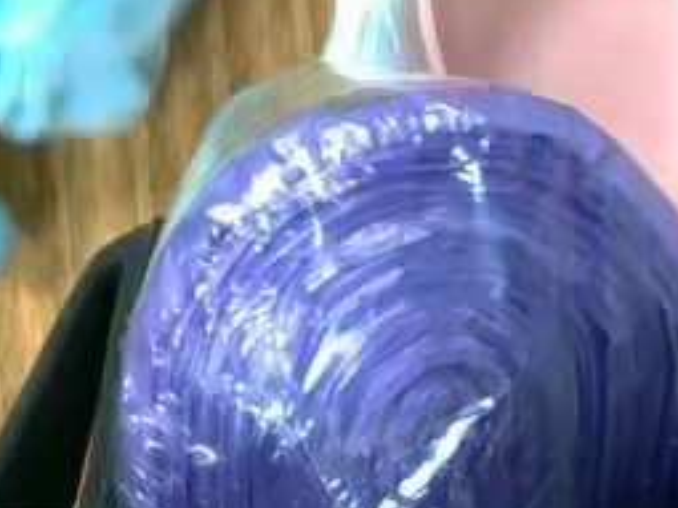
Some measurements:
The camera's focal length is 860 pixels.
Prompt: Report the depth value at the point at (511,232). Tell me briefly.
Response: The point at (511,232) sits about 0.073 metres away.

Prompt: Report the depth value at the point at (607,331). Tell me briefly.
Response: Depth: 0.075 metres.

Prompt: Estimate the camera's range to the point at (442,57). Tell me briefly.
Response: It's 0.216 metres away.

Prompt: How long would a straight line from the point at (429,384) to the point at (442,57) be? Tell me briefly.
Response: About 0.159 metres.

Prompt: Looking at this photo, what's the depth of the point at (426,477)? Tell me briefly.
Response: Around 0.070 metres.

